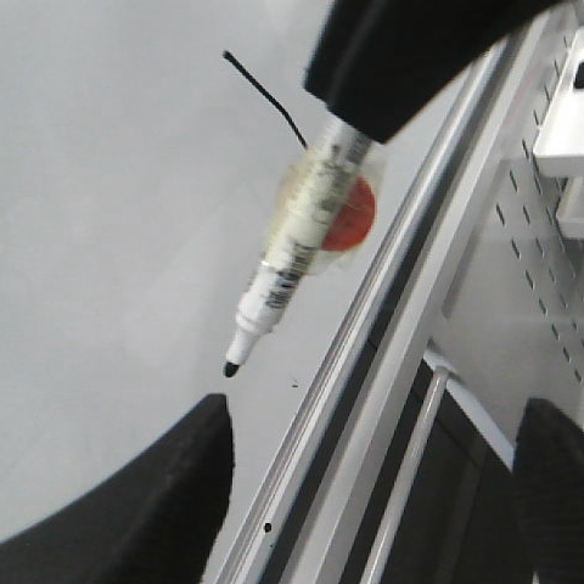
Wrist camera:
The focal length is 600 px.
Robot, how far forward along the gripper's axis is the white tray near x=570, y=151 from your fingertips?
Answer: Approx. 40.3 cm
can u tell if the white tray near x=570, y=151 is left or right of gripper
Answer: Right
